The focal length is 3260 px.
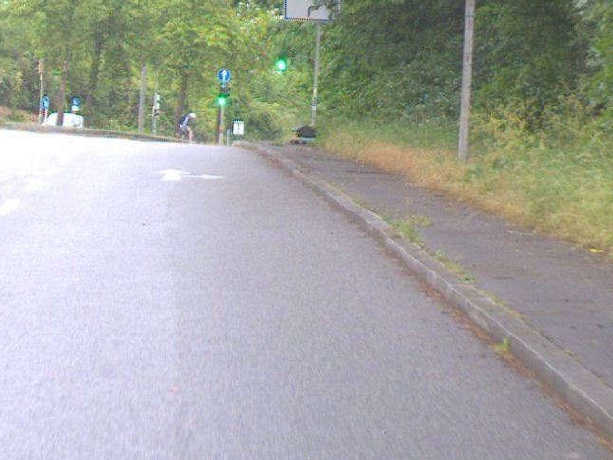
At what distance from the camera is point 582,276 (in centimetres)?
2017

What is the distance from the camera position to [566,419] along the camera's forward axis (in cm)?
1329

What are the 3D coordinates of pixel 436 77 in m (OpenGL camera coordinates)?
(2.24, 2.61, -56.33)

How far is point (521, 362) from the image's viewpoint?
51.9 feet

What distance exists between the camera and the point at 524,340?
16.9m

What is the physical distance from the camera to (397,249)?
24.4 metres

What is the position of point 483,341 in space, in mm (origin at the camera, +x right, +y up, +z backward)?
(906, -567, -16786)

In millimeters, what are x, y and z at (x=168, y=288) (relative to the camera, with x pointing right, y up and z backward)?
(-836, -350, -19897)

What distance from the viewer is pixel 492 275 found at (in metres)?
20.1

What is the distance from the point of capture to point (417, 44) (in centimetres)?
6102

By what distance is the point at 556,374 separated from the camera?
594 inches

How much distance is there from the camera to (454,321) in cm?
1799
